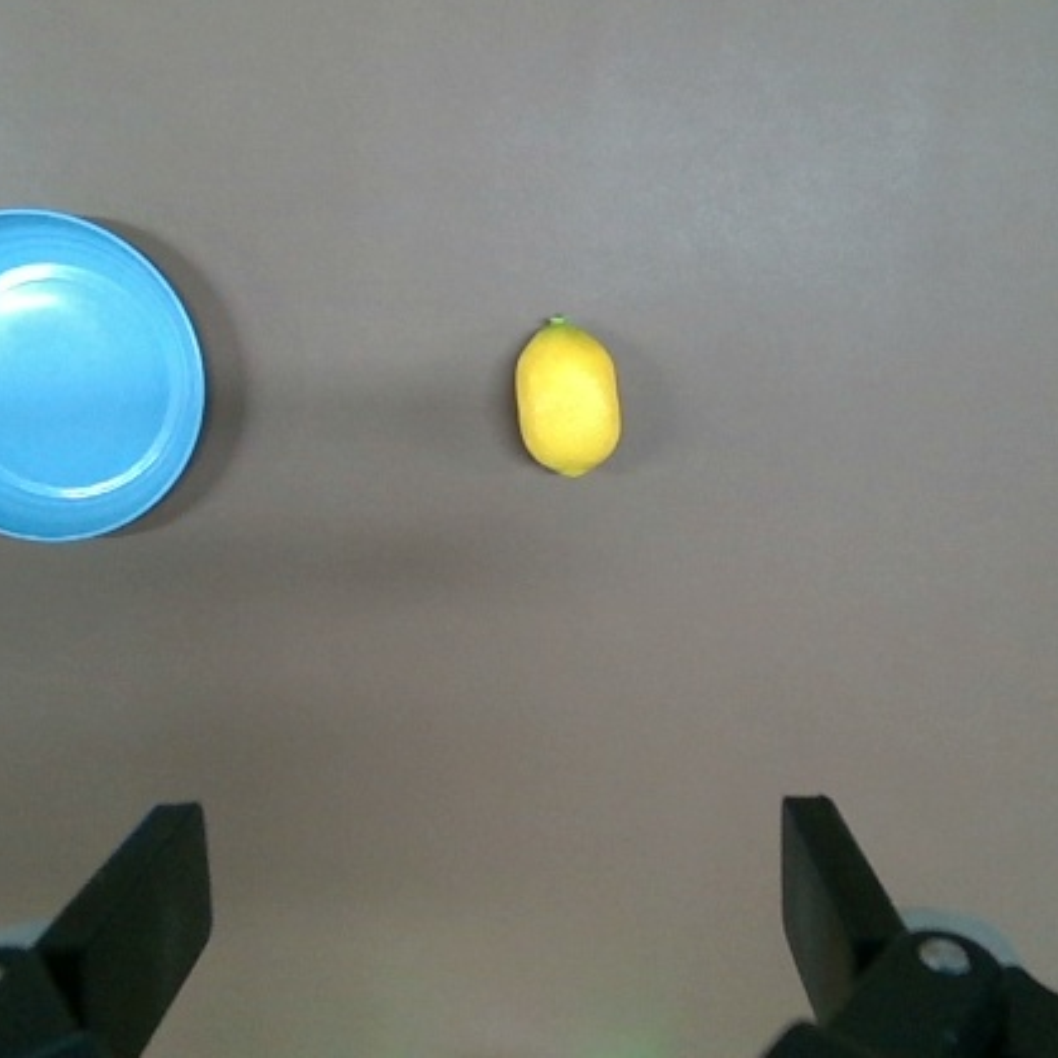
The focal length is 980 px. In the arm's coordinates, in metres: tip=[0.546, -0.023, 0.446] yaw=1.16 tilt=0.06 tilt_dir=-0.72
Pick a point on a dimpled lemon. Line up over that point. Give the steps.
Dimpled lemon: pixel (569, 412)
Spot straight below the gripper: (548, 443)
Offset right in the picture ≈ 0.012 m
Offset up in the picture ≈ 0.017 m
Picture right, in the arm's axes = (cos(yaw), sin(yaw)) = (cos(1.16), sin(1.16)) = (0.399, 0.917)
Picture up, in the arm's axes = (-sin(yaw), cos(yaw)) = (-0.917, 0.399)
Move = offset right * picture right + offset up * picture up = 0.012 * (0.399, 0.917) + 0.017 * (-0.917, 0.399) = (-0.011, 0.018) m
Goal = tip + move = (0.546, -0.023) + (-0.011, 0.018) = (0.535, -0.005) m
Length of the move = sqrt((-0.011)^2 + 0.018^2) = 0.021 m
Lined up to begin with (within 0.02 m)? 0.021 >= 0.02, so no
